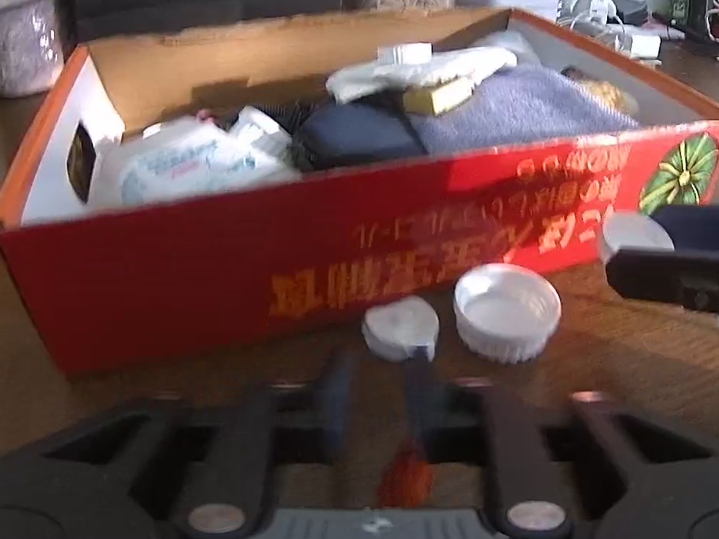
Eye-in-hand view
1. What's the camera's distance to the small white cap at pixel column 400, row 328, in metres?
0.198 metres
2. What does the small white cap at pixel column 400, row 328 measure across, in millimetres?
28 millimetres
